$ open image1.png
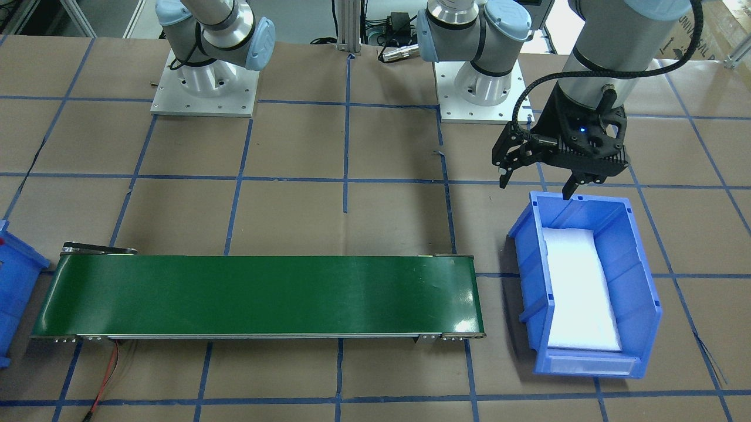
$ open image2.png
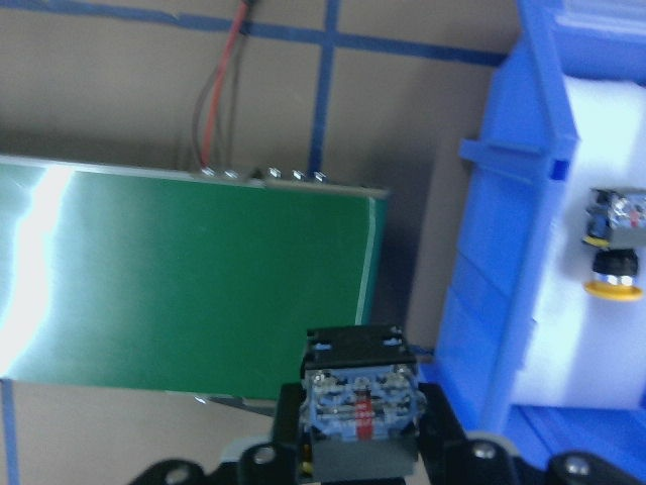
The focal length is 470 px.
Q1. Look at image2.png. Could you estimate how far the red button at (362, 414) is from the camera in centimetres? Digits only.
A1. 13.8

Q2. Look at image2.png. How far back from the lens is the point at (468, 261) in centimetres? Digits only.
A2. 34.0

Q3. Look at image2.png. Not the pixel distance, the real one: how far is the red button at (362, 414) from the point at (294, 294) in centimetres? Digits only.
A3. 17.4

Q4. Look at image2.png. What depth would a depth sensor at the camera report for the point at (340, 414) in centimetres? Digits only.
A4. 13.8

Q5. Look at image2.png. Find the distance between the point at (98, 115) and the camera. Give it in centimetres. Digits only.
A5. 34.0

